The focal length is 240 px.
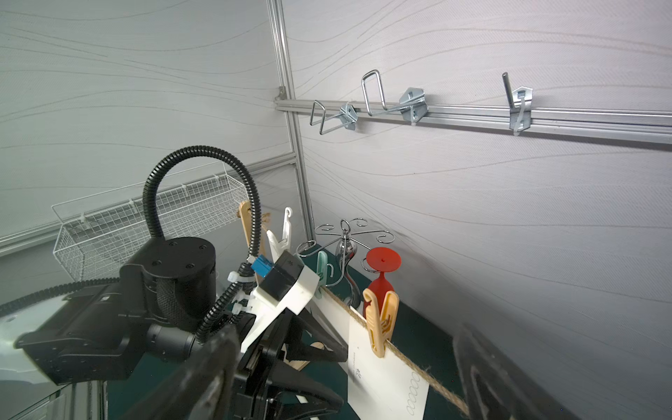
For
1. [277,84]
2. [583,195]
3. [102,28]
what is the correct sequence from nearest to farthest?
[583,195] → [102,28] → [277,84]

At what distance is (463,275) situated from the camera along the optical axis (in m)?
0.59

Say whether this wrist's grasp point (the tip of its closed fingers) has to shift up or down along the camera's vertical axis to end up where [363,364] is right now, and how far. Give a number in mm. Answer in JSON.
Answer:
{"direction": "down", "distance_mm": 97}

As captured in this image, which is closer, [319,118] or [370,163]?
[370,163]

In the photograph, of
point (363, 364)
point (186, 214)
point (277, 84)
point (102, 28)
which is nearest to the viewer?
point (363, 364)

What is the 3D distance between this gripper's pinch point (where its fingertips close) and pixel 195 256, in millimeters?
204

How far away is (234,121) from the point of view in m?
0.73

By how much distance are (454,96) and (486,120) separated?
89mm

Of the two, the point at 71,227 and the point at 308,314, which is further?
the point at 71,227

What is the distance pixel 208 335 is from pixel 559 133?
1.648 ft

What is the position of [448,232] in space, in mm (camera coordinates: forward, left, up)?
(574, -254, -62)

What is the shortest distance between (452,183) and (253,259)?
0.45 m

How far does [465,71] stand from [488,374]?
1.586 feet

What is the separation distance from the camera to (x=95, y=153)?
1.764ft

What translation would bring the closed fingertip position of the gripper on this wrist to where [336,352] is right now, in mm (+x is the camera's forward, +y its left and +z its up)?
(159, 9, -99)

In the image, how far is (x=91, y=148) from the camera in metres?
0.53

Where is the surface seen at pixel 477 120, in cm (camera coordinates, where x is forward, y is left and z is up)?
(41.2, -23.1, 13.7)

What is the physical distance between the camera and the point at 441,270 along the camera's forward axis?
62.9 centimetres

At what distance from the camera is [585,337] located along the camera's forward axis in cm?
44.0

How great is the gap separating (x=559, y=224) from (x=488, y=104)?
9.16 inches

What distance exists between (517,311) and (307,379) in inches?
20.19

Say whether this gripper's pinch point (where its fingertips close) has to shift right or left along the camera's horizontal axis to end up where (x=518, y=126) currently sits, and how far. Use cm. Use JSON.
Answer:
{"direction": "right", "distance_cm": 26.7}

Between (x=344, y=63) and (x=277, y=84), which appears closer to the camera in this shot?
(x=344, y=63)

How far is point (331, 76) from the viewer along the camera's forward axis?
0.66 metres

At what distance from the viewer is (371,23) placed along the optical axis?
52.8 centimetres

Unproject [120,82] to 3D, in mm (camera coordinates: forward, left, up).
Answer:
(539, 514, 260)

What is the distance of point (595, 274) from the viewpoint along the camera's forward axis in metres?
0.40
